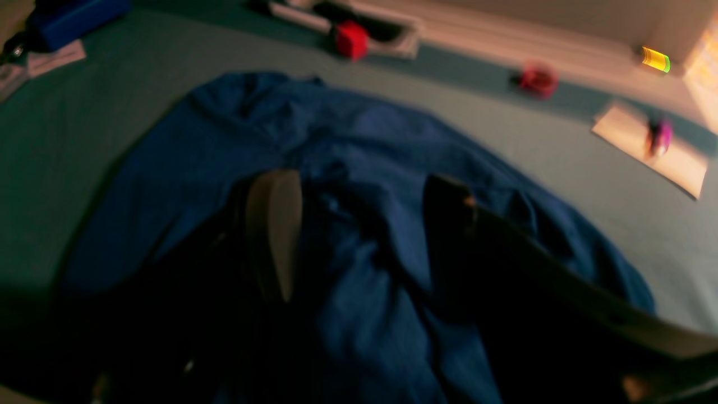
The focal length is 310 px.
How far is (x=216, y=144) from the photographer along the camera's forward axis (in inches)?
11.33

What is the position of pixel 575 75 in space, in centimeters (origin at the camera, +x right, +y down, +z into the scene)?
(30.5, -17.9, 43.1)

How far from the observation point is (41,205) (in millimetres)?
241

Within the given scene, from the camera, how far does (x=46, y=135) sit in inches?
10.82

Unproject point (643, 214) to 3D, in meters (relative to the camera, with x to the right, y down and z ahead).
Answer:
(0.288, 0.012, 0.308)

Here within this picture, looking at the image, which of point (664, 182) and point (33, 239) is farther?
point (664, 182)

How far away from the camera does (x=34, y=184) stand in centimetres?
24.9

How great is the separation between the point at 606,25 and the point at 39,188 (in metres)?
0.743

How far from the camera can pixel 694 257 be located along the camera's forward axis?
286 mm

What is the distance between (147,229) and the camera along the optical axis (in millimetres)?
235

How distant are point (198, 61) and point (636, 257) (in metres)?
0.493

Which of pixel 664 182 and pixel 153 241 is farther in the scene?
pixel 664 182

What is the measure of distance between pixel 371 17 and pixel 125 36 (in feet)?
1.009

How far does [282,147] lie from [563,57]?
1.447ft

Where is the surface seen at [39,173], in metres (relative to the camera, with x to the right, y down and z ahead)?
(-0.269, -0.025, 0.255)

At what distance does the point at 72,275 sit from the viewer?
212mm

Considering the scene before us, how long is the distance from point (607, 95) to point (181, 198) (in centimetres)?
53.1

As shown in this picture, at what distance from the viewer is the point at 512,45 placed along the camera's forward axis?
451 mm

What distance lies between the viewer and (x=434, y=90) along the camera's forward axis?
0.373 m

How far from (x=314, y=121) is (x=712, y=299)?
1.310 ft
